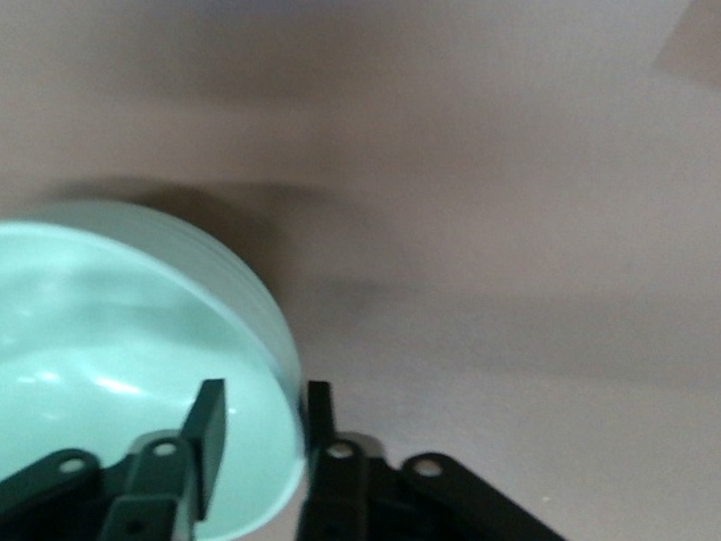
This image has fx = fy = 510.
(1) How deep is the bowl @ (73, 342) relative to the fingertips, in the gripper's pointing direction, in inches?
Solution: 1.7 inches.
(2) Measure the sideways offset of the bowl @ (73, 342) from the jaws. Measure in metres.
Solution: 0.080 metres left.
